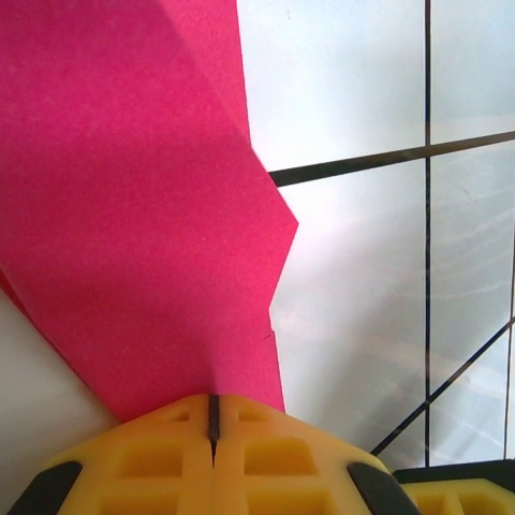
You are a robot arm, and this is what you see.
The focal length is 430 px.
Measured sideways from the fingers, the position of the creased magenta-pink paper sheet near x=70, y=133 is 2.2 cm to the left.
